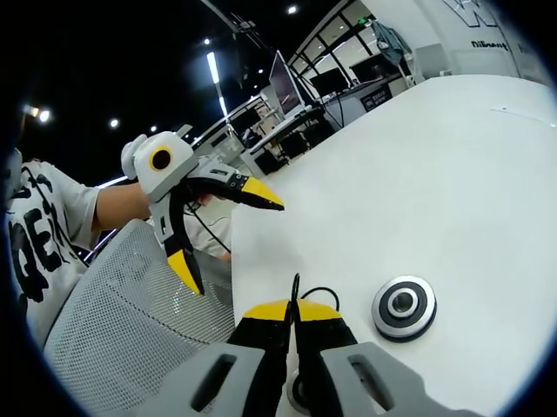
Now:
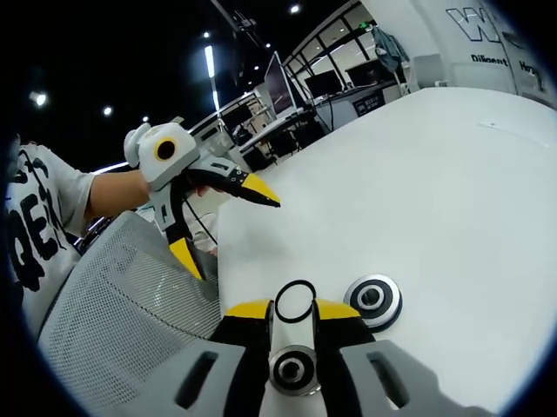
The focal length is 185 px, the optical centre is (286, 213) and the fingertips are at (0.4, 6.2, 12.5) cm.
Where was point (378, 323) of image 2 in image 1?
[411, 332]
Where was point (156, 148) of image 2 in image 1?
[150, 158]
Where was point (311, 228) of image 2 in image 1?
[325, 229]
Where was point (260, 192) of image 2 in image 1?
[262, 196]
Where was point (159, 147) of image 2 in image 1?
[154, 157]
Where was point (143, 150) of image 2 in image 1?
[138, 162]
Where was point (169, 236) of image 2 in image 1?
[167, 249]
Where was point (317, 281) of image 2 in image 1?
[337, 286]
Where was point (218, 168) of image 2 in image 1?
[218, 175]
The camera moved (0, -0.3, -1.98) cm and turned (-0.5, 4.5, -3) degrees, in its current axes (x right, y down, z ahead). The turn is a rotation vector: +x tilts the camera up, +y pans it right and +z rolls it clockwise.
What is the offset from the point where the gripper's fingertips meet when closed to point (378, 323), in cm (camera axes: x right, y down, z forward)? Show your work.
In image 1: (411, 332)
Lens distortion: too large to triangulate
Estimated depth ~ 9.4 cm
Right of the camera ~ 6.0 cm
Down from the camera ~ 7.2 cm
Offset = (right, down, depth) - fingertips = (6.0, 7.2, 9.4) - (0.4, 6.2, 12.5) = (5.6, 1.0, -3.1) cm
Between the fingers? no
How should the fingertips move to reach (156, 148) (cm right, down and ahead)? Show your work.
In image 1: (150, 158)
Lens distortion: too large to triangulate
Estimated depth ~ 15.4 cm
Right of the camera ~ -14.1 cm
Down from the camera ~ -7.1 cm
Offset = (right, down, depth) - fingertips = (-14.1, -7.1, 15.4) - (0.4, 6.2, 12.5) = (-14.5, -13.3, 2.9) cm
Between the fingers? no
